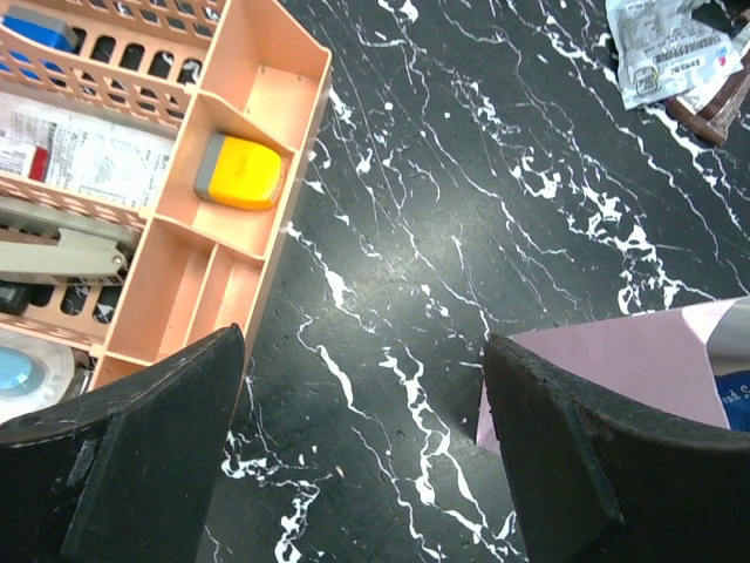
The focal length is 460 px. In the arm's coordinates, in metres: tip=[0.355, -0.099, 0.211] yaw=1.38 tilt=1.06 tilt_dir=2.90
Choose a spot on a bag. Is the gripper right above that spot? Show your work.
Bag: pixel (677, 360)
Going straight down, the gripper lands at: (339, 359)
Gap right in the image: about 0.111 m
Gap up in the image: about -0.005 m
Image right, in the arm's axes = (cos(yaw), sin(yaw)) = (cos(1.38), sin(1.38)) = (0.190, 0.982)
Image up, in the arm's axes = (-sin(yaw), cos(yaw)) = (-0.982, 0.190)
Move = gap right * image right + gap up * image up = 0.111 * (0.190, 0.982) + (-0.005) * (-0.982, 0.190) = (0.026, 0.108) m
Goal = tip + move = (0.355, -0.099) + (0.026, 0.108) = (0.381, 0.009) m
Length of the move = sqrt(0.026^2 + 0.108^2) = 0.111 m
Lined up (within 0.02 m)? 0.111 >= 0.02, so no
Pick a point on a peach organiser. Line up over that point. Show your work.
Peach organiser: pixel (225, 292)
Going straight down, the gripper lands at: (339, 359)
Gap right in the image: about -0.083 m
Gap up in the image: about 0.046 m
Image right, in the arm's axes = (cos(yaw), sin(yaw)) = (cos(1.38), sin(1.38)) = (0.190, 0.982)
Image up, in the arm's axes = (-sin(yaw), cos(yaw)) = (-0.982, 0.190)
Move = gap right * image right + gap up * image up = -0.083 * (0.190, 0.982) + 0.046 * (-0.982, 0.190) = (-0.061, -0.073) m
Goal = tip + move = (0.355, -0.099) + (-0.061, -0.073) = (0.294, -0.172) m
Length of the move = sqrt((-0.061)^2 + (-0.073)^2) = 0.095 m
Lined up before moving (within 0.02 m)? 0.095 >= 0.02, so no
